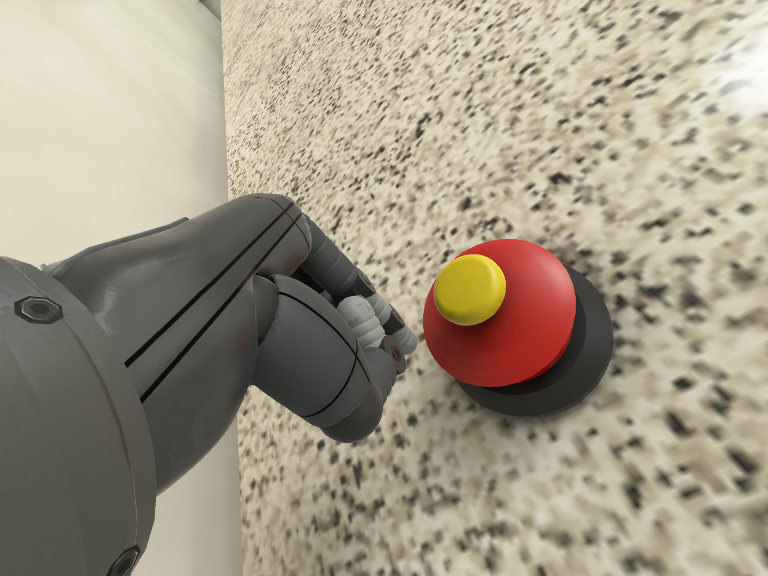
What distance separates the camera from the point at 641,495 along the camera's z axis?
0.13 meters

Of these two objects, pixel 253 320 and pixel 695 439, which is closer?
pixel 253 320

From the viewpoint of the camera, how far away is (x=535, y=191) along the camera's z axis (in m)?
0.21

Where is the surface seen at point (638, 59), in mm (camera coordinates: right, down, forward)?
(142, -127, 199)

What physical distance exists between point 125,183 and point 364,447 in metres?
0.65

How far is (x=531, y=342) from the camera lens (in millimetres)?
132

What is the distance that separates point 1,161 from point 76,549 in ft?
2.18

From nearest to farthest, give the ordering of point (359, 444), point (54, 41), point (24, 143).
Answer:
1. point (359, 444)
2. point (24, 143)
3. point (54, 41)

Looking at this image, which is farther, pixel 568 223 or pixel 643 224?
pixel 568 223

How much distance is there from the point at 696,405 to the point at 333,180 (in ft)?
1.01

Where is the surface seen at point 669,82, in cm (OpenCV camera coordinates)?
(14.6, -10.5, 18.3)

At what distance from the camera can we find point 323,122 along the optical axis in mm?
410

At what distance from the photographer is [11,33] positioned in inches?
24.49

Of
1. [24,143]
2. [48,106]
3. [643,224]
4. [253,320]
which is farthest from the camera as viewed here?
[48,106]

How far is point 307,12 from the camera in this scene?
612 mm

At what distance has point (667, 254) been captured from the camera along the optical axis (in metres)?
0.15

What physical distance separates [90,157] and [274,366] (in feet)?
2.38

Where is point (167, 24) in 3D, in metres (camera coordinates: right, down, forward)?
(-0.762, -0.927, 1.255)

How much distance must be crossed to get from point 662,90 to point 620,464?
0.18m

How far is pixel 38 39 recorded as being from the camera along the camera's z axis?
2.192 feet

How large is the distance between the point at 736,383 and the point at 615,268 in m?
0.06

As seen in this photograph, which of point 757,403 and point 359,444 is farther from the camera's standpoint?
point 359,444

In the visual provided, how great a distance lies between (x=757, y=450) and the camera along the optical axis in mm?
118
